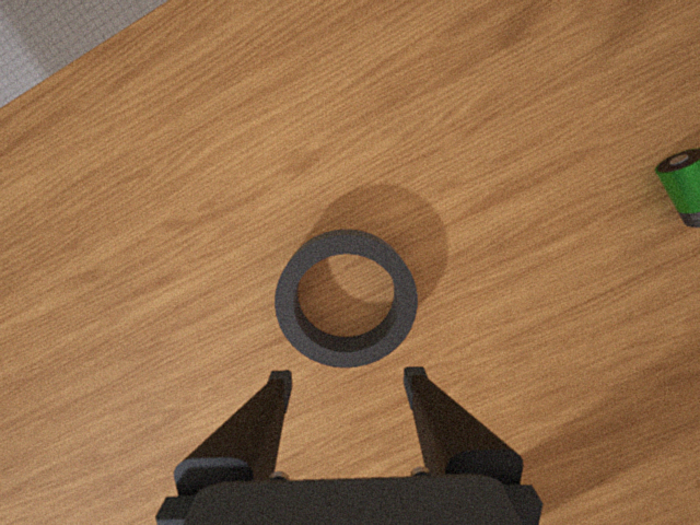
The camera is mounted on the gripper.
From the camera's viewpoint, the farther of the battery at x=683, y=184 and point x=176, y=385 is point x=176, y=385.
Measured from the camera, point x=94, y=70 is 20 centimetres away.
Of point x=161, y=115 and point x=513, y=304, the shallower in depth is point x=161, y=115.
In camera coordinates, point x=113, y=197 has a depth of 22 centimetres.
